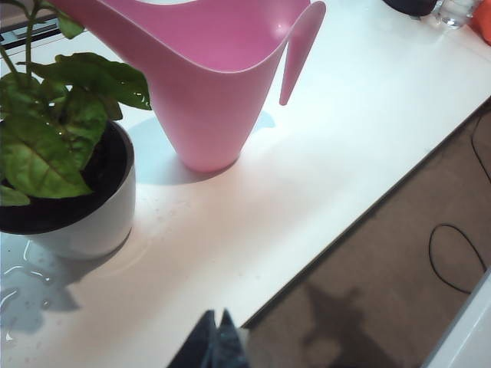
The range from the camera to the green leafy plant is 9 in.
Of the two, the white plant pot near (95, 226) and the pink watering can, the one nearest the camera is the white plant pot.
